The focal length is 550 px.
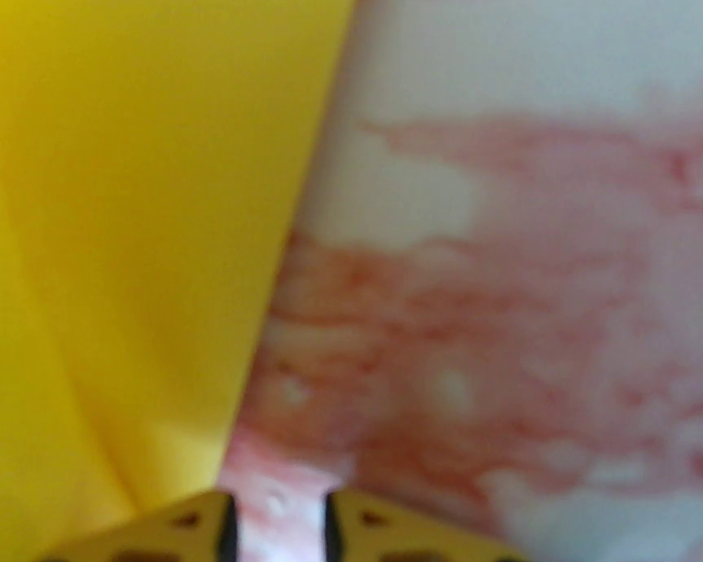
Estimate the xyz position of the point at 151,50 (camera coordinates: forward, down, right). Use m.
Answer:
(0.071, -0.034, -0.029)

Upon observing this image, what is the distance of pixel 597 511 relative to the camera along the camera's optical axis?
0.067 m

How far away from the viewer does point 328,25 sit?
6.2 centimetres

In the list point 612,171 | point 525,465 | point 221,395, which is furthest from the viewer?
point 221,395

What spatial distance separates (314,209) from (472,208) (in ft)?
0.077

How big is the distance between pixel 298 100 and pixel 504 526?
71mm

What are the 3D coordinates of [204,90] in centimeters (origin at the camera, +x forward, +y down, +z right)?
(7.2, -2.7, -2.0)

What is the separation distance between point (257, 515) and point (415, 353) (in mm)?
70

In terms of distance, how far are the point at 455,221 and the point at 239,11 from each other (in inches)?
1.54

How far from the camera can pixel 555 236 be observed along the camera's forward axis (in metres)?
0.058

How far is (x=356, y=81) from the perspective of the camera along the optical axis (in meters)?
0.064

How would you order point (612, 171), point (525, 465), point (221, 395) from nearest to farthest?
1. point (612, 171)
2. point (525, 465)
3. point (221, 395)

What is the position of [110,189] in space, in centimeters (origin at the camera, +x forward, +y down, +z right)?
(8.3, -1.5, -3.9)

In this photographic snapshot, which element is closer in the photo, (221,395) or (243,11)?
(243,11)

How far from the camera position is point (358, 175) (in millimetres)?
69

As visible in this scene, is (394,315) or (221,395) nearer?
(394,315)

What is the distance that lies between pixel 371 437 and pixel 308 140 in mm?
48

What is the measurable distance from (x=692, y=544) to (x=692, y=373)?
0.099ft

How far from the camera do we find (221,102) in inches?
2.83

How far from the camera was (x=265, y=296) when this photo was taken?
0.282 ft

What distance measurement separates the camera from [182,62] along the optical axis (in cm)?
7.1

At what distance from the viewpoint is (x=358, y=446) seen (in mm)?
89
